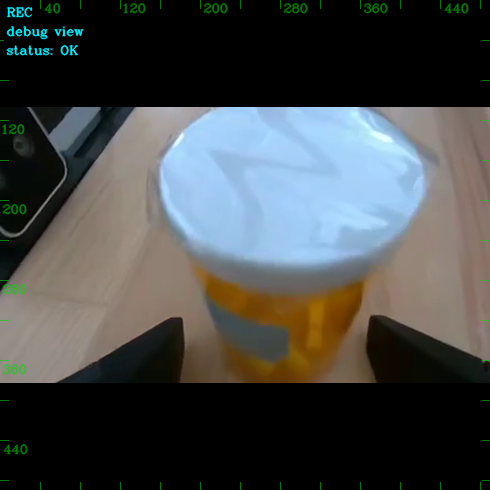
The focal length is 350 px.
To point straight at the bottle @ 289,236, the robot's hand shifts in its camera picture up.
